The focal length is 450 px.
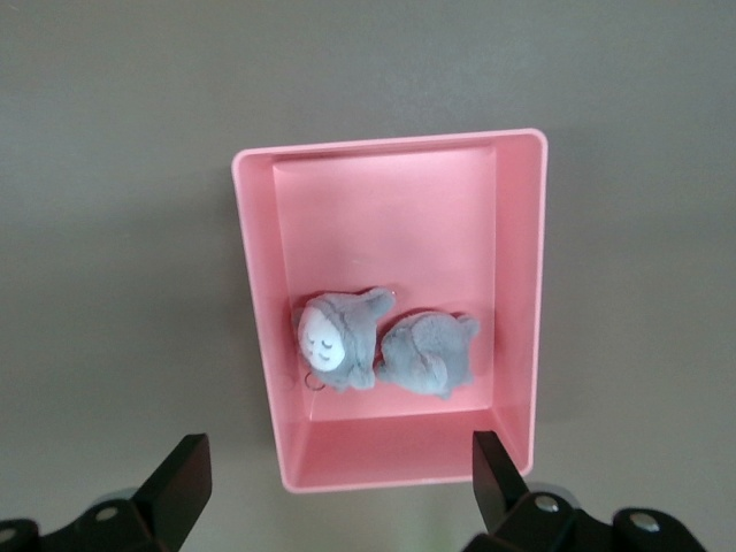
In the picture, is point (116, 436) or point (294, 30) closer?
point (294, 30)

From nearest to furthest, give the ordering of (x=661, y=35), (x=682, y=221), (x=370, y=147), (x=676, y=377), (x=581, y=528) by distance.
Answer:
(x=581, y=528)
(x=370, y=147)
(x=661, y=35)
(x=682, y=221)
(x=676, y=377)

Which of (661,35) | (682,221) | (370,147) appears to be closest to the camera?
(370,147)

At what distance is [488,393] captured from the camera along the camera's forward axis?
20.22 inches

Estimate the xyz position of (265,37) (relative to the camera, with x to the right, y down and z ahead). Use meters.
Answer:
(-0.095, -0.217, 0.399)

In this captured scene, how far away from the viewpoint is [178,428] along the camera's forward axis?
0.521m

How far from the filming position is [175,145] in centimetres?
42.6

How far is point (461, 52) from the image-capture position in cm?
40.5

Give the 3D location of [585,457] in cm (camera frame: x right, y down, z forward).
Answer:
(26.5, 22.1, 54.3)

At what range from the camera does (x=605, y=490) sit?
559 mm

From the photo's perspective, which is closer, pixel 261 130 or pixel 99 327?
pixel 261 130

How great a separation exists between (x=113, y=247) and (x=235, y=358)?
171 millimetres

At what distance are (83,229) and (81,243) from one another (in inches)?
0.60

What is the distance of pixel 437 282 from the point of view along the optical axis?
18.57 inches

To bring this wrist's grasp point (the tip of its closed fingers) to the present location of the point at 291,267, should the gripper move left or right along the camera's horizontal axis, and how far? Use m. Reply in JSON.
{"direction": "left", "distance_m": 0.072}

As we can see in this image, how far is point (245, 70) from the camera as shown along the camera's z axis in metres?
0.407

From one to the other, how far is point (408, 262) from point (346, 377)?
134 millimetres

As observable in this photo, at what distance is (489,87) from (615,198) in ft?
0.563

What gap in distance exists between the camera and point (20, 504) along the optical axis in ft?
1.801

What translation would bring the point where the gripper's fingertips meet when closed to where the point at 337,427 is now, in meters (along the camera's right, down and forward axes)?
(-0.027, 0.112, 0.347)

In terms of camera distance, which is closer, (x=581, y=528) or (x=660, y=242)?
(x=581, y=528)

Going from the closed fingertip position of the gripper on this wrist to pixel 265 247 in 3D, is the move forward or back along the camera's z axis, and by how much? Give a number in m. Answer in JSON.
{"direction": "forward", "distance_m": 0.239}

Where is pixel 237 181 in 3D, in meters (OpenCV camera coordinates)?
(-0.102, -0.074, 0.342)

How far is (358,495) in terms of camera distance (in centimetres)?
55.5

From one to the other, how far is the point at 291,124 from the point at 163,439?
1.288 feet

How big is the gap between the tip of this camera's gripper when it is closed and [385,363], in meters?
0.295

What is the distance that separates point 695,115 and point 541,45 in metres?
0.168
